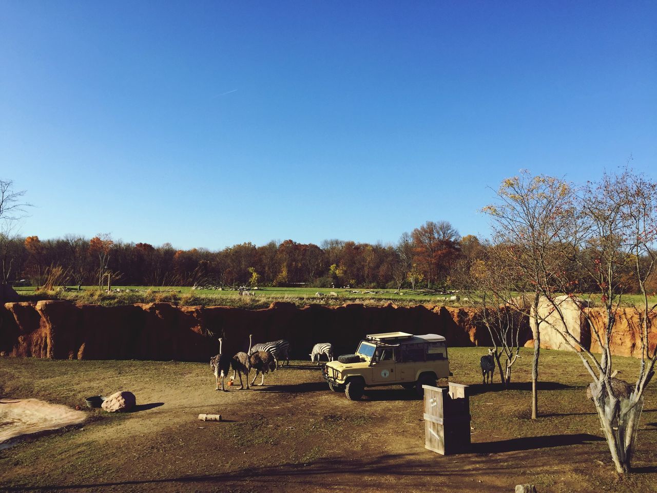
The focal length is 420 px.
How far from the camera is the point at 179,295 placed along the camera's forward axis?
2998 cm

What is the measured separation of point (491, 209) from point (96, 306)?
857 inches

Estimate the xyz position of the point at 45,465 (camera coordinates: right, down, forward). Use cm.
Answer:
(-652, 505, 970)

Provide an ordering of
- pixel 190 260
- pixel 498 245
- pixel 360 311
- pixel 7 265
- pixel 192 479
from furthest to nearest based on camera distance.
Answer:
pixel 190 260 → pixel 7 265 → pixel 360 311 → pixel 498 245 → pixel 192 479

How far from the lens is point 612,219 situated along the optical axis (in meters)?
9.64

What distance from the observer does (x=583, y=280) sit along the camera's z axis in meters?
13.1

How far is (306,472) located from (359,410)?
5.27m

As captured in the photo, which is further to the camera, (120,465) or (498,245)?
(498,245)

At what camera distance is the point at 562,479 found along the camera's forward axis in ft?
28.9

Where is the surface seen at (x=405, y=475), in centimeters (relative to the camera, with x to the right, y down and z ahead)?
(169, 499, 918)

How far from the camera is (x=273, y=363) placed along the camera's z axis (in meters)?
18.9

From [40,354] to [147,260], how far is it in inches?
1538

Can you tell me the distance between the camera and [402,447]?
1084 centimetres

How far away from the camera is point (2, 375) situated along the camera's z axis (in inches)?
747

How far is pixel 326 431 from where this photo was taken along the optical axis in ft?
40.0

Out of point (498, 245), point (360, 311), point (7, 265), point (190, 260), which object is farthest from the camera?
point (190, 260)

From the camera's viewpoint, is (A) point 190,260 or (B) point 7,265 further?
(A) point 190,260

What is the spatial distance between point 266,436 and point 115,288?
31060 mm

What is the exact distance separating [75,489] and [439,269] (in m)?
64.3

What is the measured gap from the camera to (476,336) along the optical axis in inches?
1292

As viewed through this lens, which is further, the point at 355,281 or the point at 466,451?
the point at 355,281

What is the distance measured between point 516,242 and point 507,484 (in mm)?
7533

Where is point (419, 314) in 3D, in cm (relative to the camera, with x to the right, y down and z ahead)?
(696, 519, 3231)
